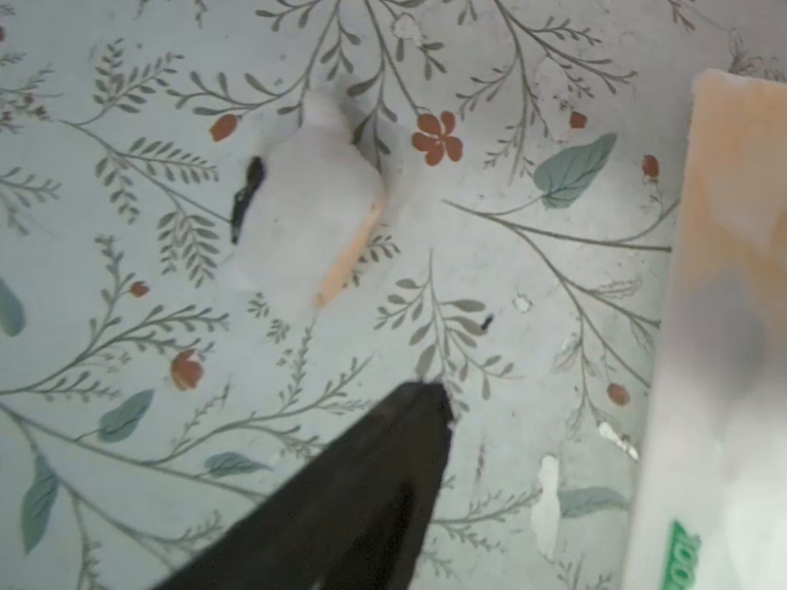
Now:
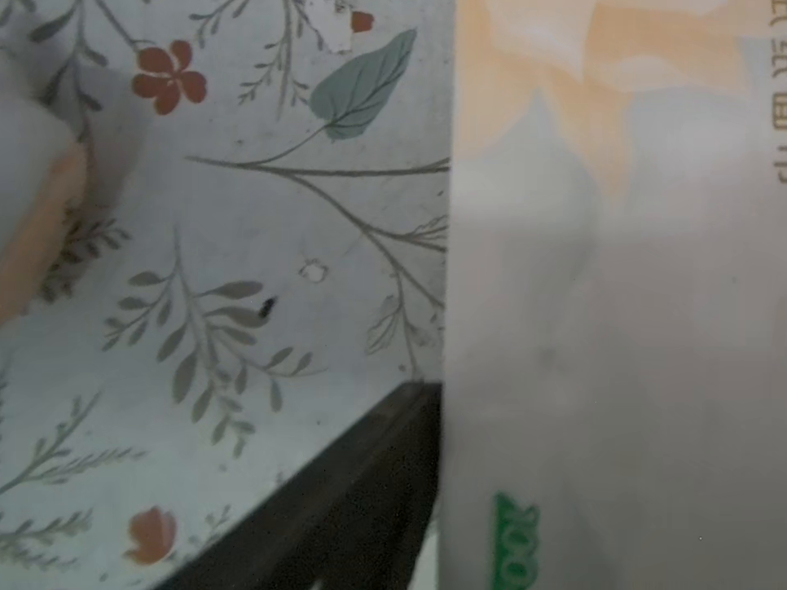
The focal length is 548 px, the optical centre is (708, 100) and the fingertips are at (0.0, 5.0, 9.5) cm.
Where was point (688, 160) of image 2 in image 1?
out of view
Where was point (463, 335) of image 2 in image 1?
[664, 410]
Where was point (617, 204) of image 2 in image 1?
[780, 351]
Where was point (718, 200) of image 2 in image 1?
out of view
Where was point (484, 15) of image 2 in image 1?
[704, 197]
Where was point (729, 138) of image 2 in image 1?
out of view
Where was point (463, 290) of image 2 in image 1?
[667, 381]
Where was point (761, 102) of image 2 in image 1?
out of view
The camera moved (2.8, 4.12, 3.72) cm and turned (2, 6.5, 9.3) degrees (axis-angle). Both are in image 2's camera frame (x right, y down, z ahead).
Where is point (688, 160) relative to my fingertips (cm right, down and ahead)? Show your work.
Same point in image 1: out of view, so can't triangulate
Estimated depth ≈ 9.5 cm
Right of the camera = (x - centre x) · depth / focal length = (688 - 708) · 9.5 / 548 = -0.3 cm
Down from the camera = (y - centre y) · depth / focal length = (160 - 100) · 9.5 / 548 = 1.0 cm
From the fingertips = (right, down, depth) - fingertips = (-0.3, 1.0, 9.5) - (0.0, 5.0, 9.5) = (-0.3, -4.0, 0.0) cm
Would the fingertips close on that exact spot? no
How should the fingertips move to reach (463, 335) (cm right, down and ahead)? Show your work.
Same point in image 1: (664, 410)
Lens distortion: small
With the camera's turn undone = (664, 410) rotated by (-2, -6.5, -9.3) degrees = (654, 447)
Shift in x = 654 - 463 = 191 px
Pixels from centre = 654 - 708 = -54 px
Depth = (focal length · move right - pixels from centre · move ahead) / shift = (548 · 2.8 - (-54) · 3.72) / 191 = (1534.4 - (-200.88)) / 191 = 1735.28 / 191 = 9.1 cm
Right of the camera ≈ -4.0 cm
Down from the camera ≈ 3.6 cm
From the fingertips = (right, down, depth) - fingertips = (-4.0, 3.6, 9.1) - (0.0, 5.0, 9.5) = (-4.0, -1.4, -0.4) cm
Would the fingertips close on that exact spot? maybe
